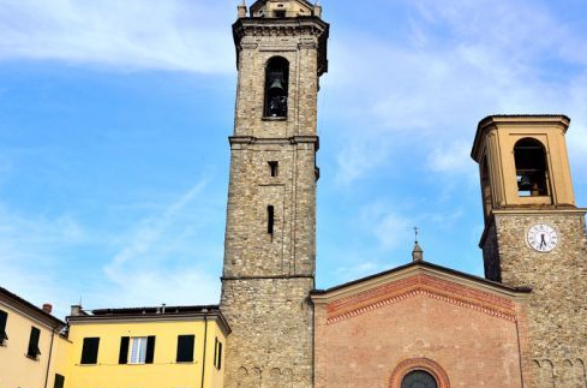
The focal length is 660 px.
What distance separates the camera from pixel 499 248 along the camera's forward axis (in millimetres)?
27090

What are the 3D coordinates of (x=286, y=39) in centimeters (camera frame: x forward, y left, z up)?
(3277, 32, 756)

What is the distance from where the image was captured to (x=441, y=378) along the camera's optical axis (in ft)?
80.6

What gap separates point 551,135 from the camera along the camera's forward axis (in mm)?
28878

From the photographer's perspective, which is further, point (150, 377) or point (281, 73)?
point (281, 73)

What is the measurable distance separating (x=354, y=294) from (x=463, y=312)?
173 inches

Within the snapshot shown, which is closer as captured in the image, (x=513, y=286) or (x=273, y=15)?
(x=513, y=286)

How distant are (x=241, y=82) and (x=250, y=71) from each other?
2.35 feet

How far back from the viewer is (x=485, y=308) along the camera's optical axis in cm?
2563

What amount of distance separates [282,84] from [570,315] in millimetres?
16847

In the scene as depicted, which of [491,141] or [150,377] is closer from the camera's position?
[150,377]

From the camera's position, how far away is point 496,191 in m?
28.3

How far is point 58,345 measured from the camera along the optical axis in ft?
81.1

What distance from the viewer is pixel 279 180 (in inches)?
1151

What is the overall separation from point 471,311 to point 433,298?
1551 millimetres

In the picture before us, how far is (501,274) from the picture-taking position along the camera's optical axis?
26.8 meters

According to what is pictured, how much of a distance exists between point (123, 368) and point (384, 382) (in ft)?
31.8

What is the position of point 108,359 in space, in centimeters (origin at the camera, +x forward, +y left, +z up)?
(2483, 680, -613)

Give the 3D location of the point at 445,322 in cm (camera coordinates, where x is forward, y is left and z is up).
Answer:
(2557, -602, -507)

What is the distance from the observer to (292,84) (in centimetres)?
3154

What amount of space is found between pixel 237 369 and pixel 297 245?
18.3 feet
